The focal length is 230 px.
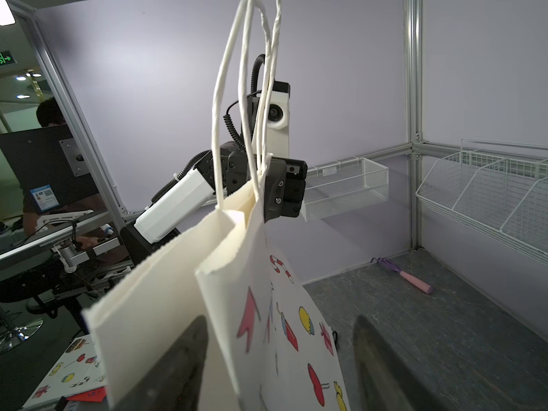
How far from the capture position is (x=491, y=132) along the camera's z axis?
55.9cm

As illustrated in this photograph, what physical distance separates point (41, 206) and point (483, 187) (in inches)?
50.37

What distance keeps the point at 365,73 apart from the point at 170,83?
60.0 cm

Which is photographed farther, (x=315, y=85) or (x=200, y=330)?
(x=315, y=85)

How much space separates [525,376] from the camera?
1.595 feet

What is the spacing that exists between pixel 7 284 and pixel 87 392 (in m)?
0.958

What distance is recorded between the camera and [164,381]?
0.069 meters

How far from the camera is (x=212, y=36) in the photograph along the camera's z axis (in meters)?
0.641

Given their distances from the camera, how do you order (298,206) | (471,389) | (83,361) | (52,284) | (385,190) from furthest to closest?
(52,284)
(83,361)
(385,190)
(471,389)
(298,206)

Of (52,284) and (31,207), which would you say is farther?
(52,284)

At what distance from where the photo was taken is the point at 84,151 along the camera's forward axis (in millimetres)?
673

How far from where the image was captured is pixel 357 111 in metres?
0.757

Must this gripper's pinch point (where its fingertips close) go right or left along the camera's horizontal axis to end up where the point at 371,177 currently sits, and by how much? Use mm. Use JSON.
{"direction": "right", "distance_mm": 295}

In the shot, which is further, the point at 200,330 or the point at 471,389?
the point at 471,389

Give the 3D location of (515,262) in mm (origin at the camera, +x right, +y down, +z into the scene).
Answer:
(606, 134, 569)

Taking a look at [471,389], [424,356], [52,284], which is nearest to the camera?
[471,389]

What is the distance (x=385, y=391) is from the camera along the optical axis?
0.208 feet

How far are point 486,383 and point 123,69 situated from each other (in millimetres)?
1131

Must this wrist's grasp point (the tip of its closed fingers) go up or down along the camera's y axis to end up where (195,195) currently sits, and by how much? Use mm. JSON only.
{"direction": "up", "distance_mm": 63}

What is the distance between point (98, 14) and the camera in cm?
59.3

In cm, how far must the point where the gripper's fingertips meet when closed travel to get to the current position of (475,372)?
67.9

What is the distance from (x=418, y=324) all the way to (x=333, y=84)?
0.704m

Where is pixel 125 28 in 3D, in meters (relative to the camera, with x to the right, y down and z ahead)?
(-0.397, -0.440, 0.610)

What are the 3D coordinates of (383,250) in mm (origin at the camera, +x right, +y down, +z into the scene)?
(440, 165, 918)

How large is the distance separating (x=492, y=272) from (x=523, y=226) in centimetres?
17.3

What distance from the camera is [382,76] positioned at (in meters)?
0.732

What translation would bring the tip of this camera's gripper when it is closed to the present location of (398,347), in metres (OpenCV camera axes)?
(0.319, 0.292, 0.501)
